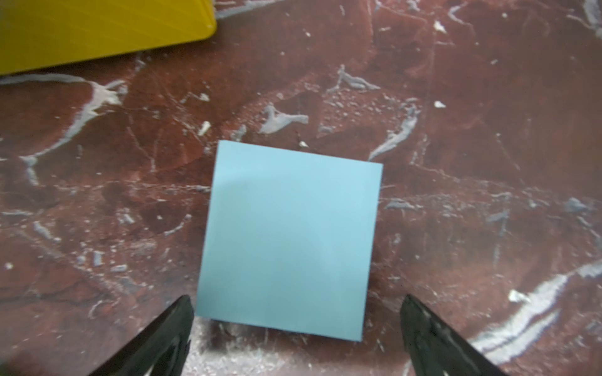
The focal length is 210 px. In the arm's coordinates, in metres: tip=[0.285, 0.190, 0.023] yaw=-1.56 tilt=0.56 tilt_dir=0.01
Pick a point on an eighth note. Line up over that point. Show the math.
Eighth note: pixel (290, 241)
Spot straight below the gripper: (297, 303)
Offset right in the image ~ -0.004 m
Offset up in the image ~ 0.026 m
Image right, in the arm's axes = (cos(yaw), sin(yaw)) = (cos(-1.56), sin(-1.56)) = (0.011, -1.000)
Image up, in the arm's axes = (-sin(yaw), cos(yaw)) = (1.000, 0.011)
Move = offset right * image right + offset up * image up = -0.004 * (0.011, -1.000) + 0.026 * (1.000, 0.011) = (0.026, 0.004) m
New position = tip + move = (0.285, 0.190) + (0.026, 0.004) = (0.311, 0.194) m
Distance to move = sqrt(0.026**2 + 0.004**2) = 0.026 m
Lined up already (within 0.02 m)? 0.026 >= 0.02, so no
